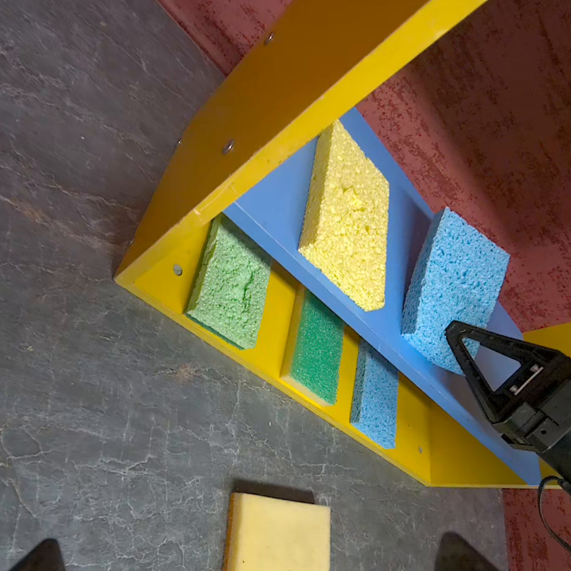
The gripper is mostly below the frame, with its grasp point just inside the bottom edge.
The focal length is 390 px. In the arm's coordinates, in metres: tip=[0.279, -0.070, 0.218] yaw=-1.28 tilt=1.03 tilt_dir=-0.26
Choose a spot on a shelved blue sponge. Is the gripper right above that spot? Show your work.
Shelved blue sponge: at (461, 264)
Where the gripper would land: (21, 519)
Gap right in the image ≈ 0.268 m
Gap up in the image ≈ 0.184 m
Image right, in the arm's axes = (cos(yaw), sin(yaw)) = (cos(-1.28), sin(-1.28)) = (0.287, -0.958)
Image up, in the arm's axes = (-sin(yaw), cos(yaw)) = (0.958, 0.287)
Move = gap right * image right + gap up * image up = 0.268 * (0.287, -0.958) + 0.184 * (0.958, 0.287) = (0.253, -0.204) m
Target = tip + move = (0.279, -0.070) + (0.253, -0.204) = (0.532, -0.274) m
Length of the move = sqrt(0.253^2 + (-0.204)^2) = 0.325 m
Lined up (within 0.02 m)? 0.325 >= 0.02, so no
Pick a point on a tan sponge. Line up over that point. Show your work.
Tan sponge: at (341, 244)
Where the gripper would land: (21, 519)
Gap right in the image ≈ 0.126 m
Gap up in the image ≈ 0.156 m
Image right, in the arm's axes = (cos(yaw), sin(yaw)) = (cos(-1.28), sin(-1.28)) = (0.287, -0.958)
Image up, in the arm's axes = (-sin(yaw), cos(yaw)) = (0.958, 0.287)
Move = gap right * image right + gap up * image up = 0.126 * (0.287, -0.958) + 0.156 * (0.958, 0.287) = (0.186, -0.076) m
Target = tip + move = (0.279, -0.070) + (0.186, -0.076) = (0.465, -0.146) m
Length of the move = sqrt(0.186^2 + (-0.076)^2) = 0.201 m
Lined up already (within 0.02 m)? 0.201 >= 0.02, so no
